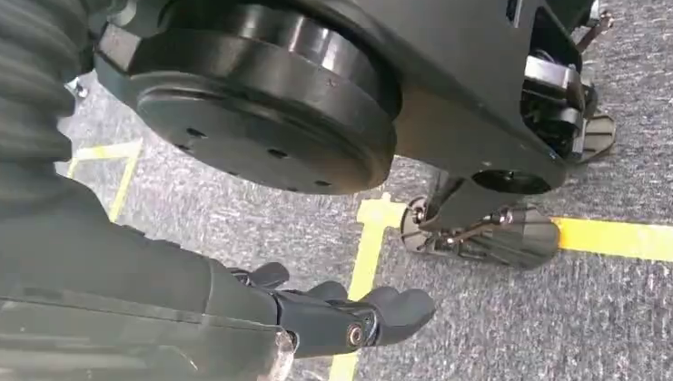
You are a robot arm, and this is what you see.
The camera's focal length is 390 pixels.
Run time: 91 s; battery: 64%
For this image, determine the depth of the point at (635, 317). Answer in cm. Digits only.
36.6
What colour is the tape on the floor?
The tape is yellow.
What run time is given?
91 s
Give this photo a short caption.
Robot hand and leg over a taped floor
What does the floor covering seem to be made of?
It looks like woven carpet fibre.
